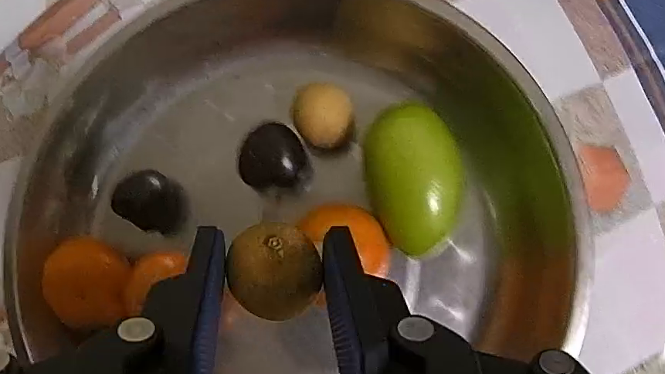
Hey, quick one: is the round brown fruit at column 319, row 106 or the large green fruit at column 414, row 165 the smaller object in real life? the round brown fruit
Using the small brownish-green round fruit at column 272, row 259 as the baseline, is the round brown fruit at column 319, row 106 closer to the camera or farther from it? farther
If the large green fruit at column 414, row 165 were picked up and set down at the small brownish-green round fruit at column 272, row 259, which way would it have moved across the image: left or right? left
